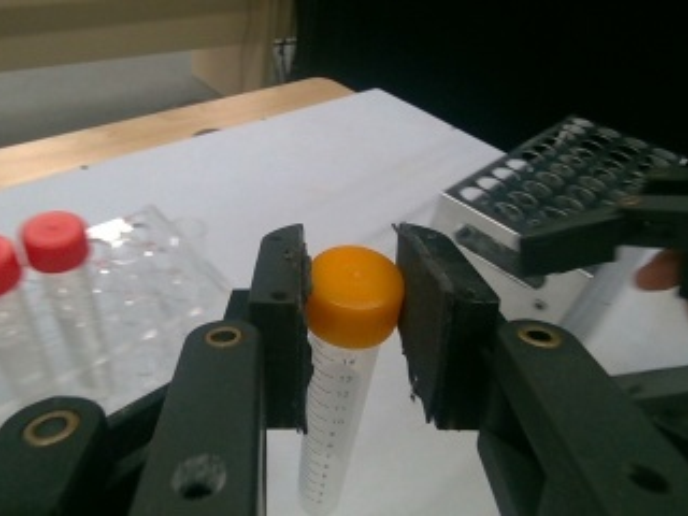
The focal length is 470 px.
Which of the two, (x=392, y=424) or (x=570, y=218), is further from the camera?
(x=392, y=424)

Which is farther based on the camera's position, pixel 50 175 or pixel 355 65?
pixel 355 65

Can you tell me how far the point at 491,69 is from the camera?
3.420 ft

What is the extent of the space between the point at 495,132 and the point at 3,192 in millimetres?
975

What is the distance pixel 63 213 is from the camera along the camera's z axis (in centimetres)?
15.3

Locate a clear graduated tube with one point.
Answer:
[351, 295]

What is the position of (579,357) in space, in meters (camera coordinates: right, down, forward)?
(0.033, 0.014, 0.070)

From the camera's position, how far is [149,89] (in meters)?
2.05

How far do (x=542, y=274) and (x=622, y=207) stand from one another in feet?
0.13

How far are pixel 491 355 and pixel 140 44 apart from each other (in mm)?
1688

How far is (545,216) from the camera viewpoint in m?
0.31

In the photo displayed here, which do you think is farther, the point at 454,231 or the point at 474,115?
the point at 474,115

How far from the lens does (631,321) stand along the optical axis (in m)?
0.37

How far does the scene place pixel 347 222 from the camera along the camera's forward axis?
396 mm

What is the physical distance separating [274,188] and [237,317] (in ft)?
1.12

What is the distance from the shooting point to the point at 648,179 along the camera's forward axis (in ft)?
0.69

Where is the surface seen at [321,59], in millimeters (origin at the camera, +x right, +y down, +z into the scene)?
(-72, -613, 1436)

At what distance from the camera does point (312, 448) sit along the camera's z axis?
6.00 inches
